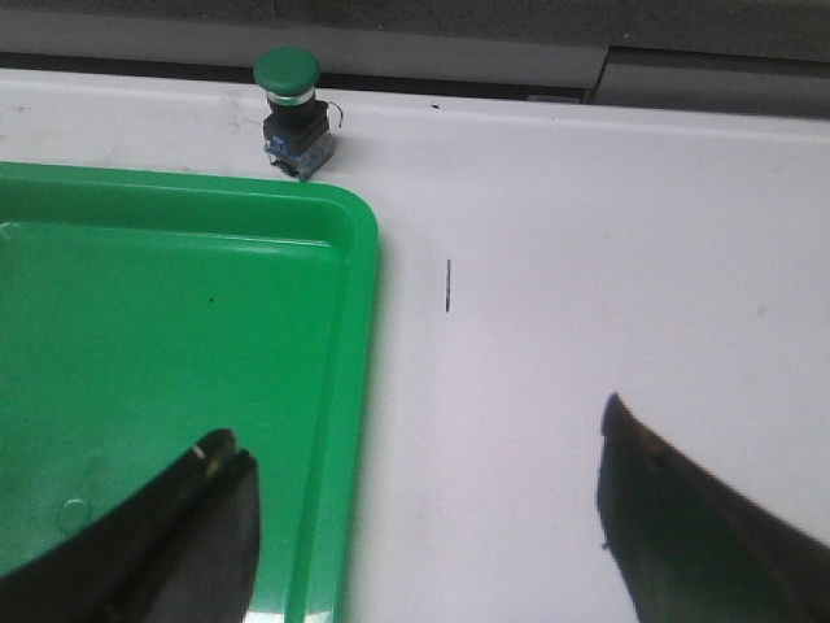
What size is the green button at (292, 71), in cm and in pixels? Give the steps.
True size ≈ 3.7 cm
Edges: (254, 71), (319, 71)
Size in pixels = 319 - 254 = 65 px
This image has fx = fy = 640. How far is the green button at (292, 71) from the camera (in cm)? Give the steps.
Depth = focal length * true size / size in pixels = 640 * 3.7 / 65 = 36.4 cm
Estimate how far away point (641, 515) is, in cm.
9.5
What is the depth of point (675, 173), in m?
0.440
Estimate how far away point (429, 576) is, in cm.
29.3
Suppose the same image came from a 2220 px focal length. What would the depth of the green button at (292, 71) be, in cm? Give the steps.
Depth = focal length * true size / size in pixels = 2220 * 3.7 / 65 = 126.4 cm
